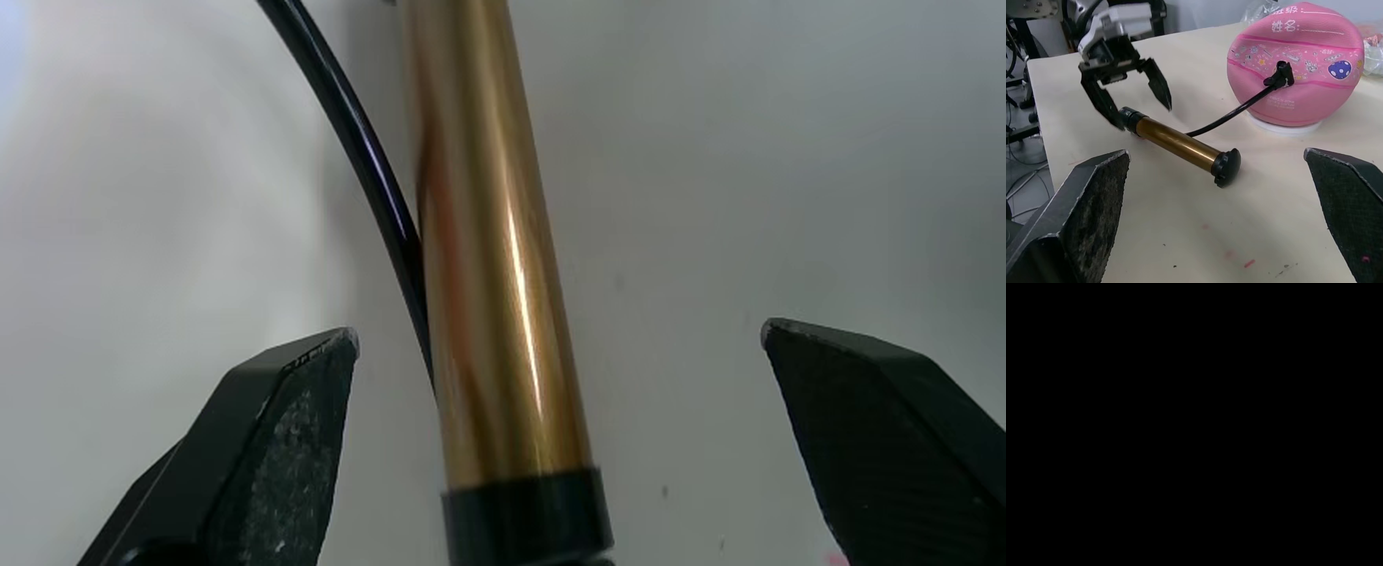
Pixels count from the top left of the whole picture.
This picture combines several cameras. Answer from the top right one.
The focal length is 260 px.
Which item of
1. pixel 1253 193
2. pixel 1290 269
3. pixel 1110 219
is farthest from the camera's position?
pixel 1253 193

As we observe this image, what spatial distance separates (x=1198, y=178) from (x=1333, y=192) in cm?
21.1

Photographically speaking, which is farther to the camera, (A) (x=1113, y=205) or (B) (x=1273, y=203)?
(B) (x=1273, y=203)

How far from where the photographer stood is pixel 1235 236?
0.755ft

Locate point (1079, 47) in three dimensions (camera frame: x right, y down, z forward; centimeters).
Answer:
(-13.0, -10.6, 28.5)

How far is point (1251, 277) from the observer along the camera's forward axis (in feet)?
0.660

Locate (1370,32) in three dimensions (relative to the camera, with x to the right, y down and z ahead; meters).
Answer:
(0.392, -0.242, 0.562)

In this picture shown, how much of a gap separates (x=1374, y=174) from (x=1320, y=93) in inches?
9.85

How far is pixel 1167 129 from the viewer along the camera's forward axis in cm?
31.2

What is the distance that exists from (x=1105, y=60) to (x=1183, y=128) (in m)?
0.140

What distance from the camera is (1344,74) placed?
0.280 meters

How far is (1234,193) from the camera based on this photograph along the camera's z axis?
0.269 meters

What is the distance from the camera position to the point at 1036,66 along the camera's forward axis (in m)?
0.614

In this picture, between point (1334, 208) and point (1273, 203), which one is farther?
point (1273, 203)

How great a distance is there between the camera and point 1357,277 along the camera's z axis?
0.072m

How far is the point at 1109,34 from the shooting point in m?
0.264

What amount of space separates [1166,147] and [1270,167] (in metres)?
0.125

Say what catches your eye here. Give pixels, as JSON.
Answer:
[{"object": "needle fitting", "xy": [1283, 71]}]
